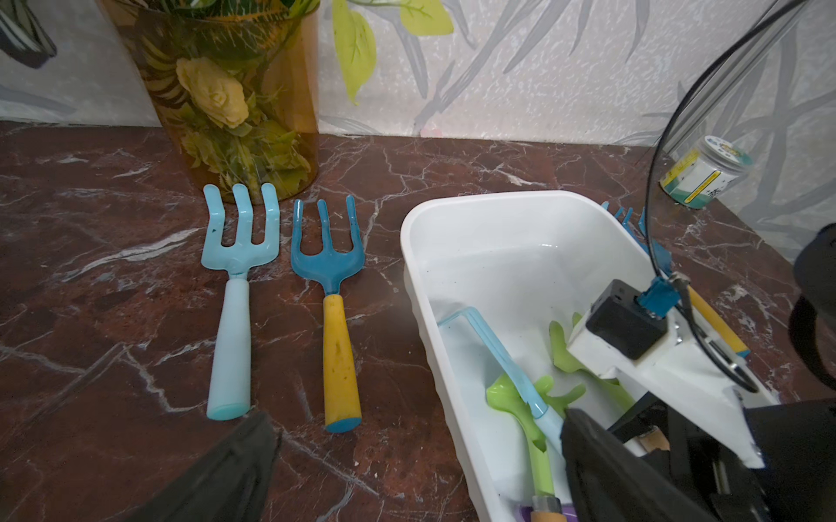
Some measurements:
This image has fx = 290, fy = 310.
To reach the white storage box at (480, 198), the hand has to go right.
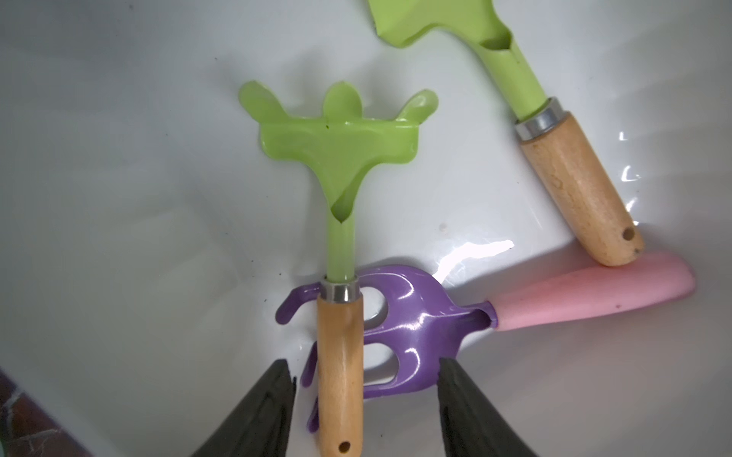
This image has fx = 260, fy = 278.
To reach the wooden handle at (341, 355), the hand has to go left.
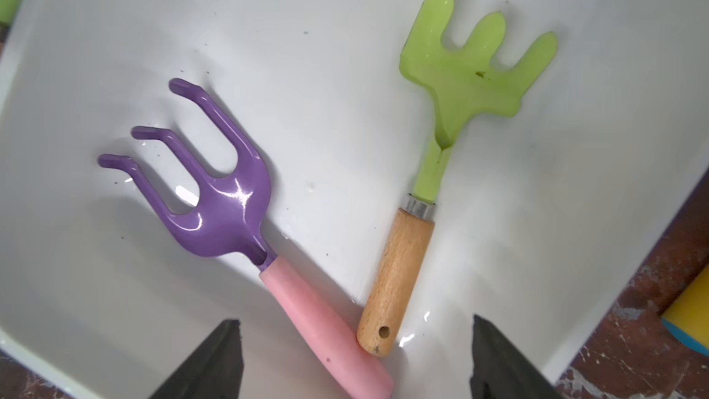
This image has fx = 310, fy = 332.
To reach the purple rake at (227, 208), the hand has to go left.
